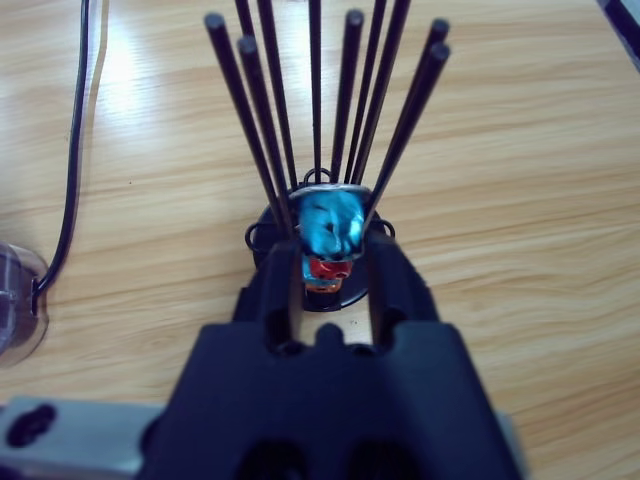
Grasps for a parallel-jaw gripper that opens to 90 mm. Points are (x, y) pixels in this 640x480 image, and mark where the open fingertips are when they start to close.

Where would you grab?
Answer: [[306, 114], [374, 128]]

